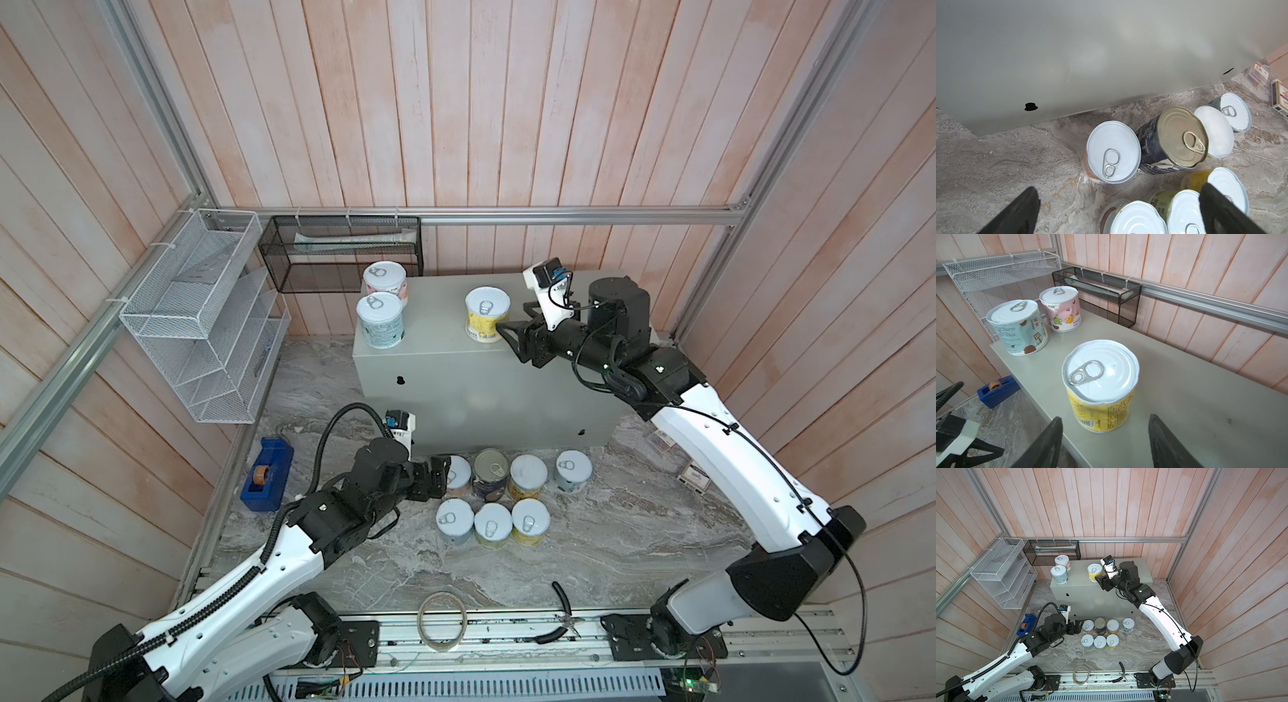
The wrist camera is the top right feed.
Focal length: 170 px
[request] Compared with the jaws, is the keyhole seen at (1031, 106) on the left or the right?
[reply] left
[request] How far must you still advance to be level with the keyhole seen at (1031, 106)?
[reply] approx. 12.3 cm
